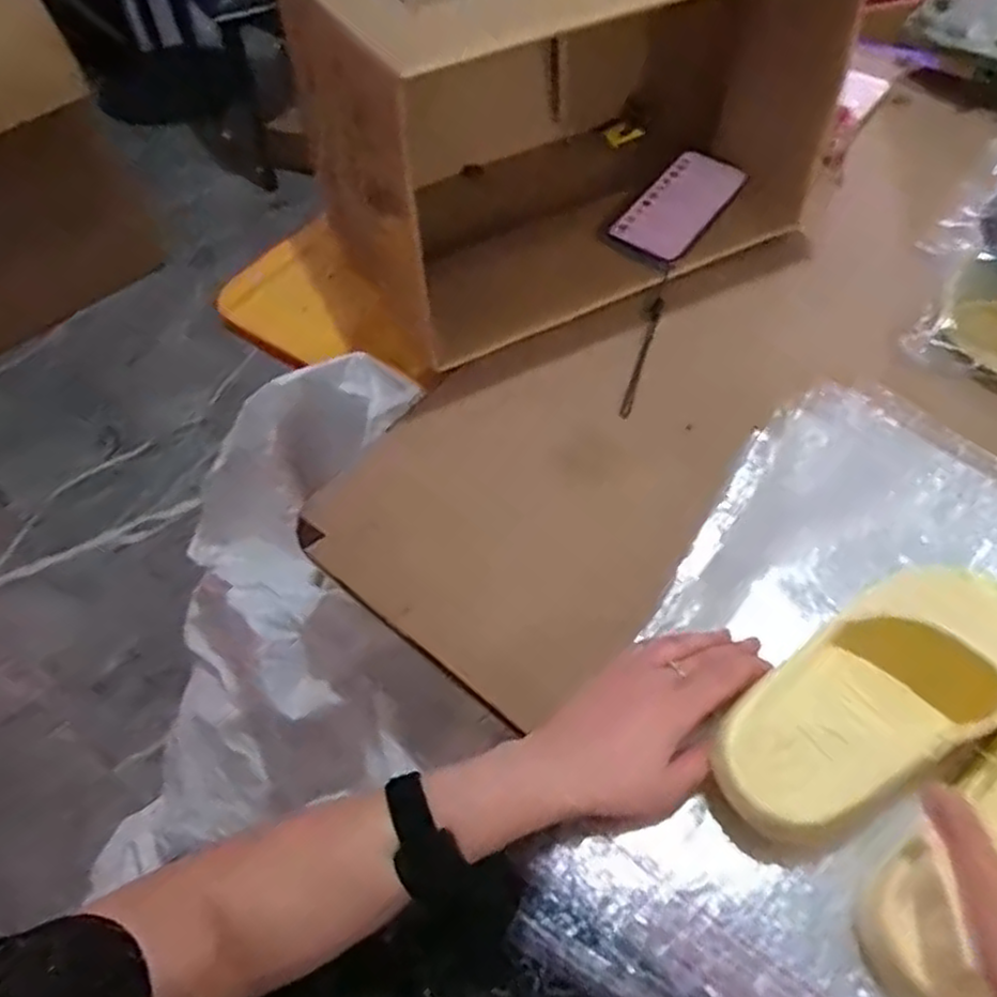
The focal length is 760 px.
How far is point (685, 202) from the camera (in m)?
0.740
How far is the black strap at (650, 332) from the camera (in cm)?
67.8
